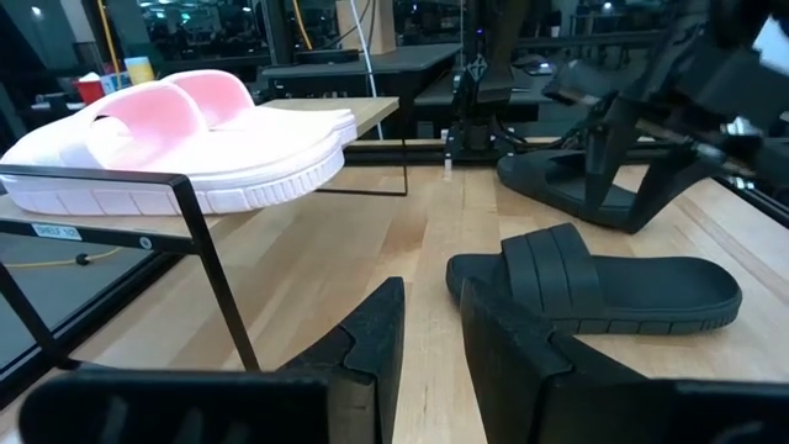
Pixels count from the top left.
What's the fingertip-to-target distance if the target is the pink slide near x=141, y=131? I estimate 26.8 centimeters.
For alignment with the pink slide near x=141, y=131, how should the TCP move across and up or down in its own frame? The alignment correction needed for the pink slide near x=141, y=131 in the gripper frame is 19.1 centimeters to the left and 2.3 centimeters up.
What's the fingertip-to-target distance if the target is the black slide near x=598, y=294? I estimate 25.4 centimeters.
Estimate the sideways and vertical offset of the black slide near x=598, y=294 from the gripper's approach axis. It's 14.7 centimeters to the right and 10.2 centimeters down in the gripper's frame.
